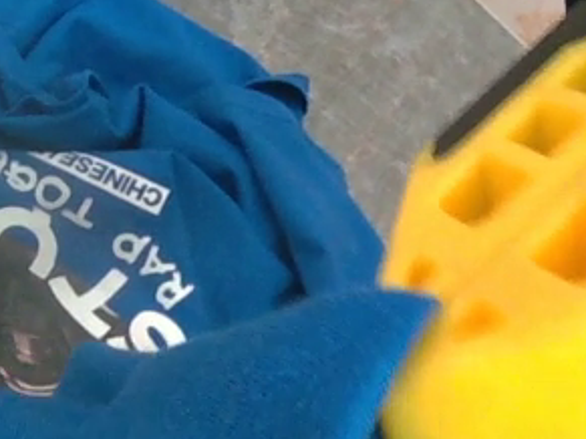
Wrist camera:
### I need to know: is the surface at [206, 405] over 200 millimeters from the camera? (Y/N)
N

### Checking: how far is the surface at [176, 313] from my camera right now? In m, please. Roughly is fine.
around 0.33 meters

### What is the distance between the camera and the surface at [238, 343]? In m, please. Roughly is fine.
around 0.09 meters

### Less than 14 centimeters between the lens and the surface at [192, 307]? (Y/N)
N

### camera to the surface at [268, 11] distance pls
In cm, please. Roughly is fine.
around 50 centimeters

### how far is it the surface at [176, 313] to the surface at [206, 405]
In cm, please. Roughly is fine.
around 25 centimeters

